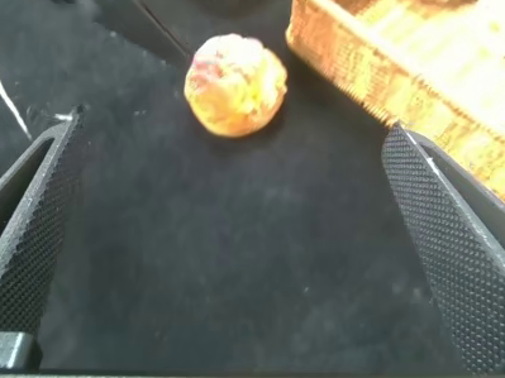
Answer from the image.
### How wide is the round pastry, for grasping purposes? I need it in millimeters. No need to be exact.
75 millimeters wide.

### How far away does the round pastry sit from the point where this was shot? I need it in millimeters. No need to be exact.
It's about 299 millimeters away.

